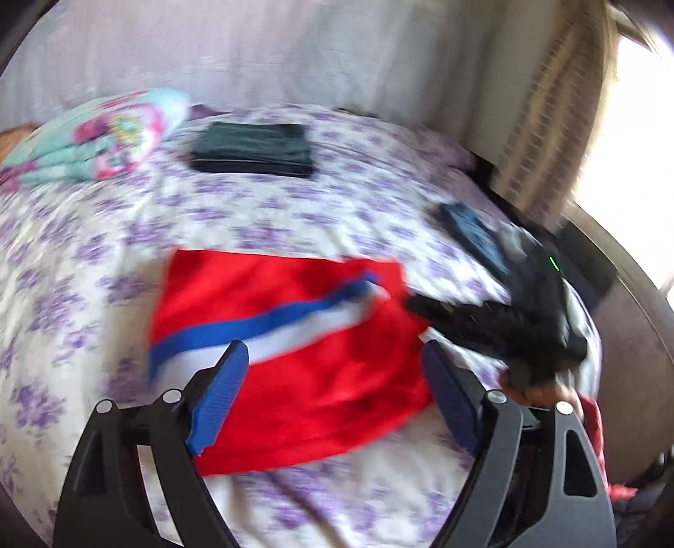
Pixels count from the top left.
**Question:** Roughly how much farther back than the flowered bed sheet at column 294, row 210 is point column 543, row 162, in cm?
**Answer:** 16.4 cm

**Question:** What distance is point column 286, row 130 from the camera at, in cm?
**Answer:** 51.8 cm

**Question:** Between point column 370, row 148 and point column 382, row 341, which is at greater depth?
**Answer:** point column 370, row 148

**Question:** Depth estimate for point column 492, row 134, please. (Unit: cm)
**Answer:** 78.6 cm

**Question:** what is distance of point column 270, row 158 to the camera
(Unit: cm)
**Answer:** 46.4 cm

**Question:** Tell me the distance from the viewpoint to point column 461, row 150. (Unit: cm)
**Answer:** 80.3 cm

**Question:** How far is the flowered bed sheet at column 294, row 210 located from point column 270, row 158, in cm?
**Answer:** 16.2 cm

